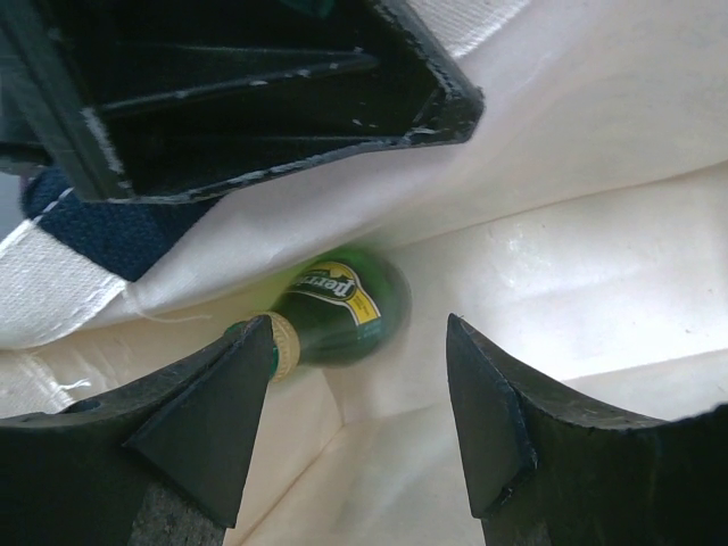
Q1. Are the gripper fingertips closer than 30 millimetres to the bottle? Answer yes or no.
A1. No.

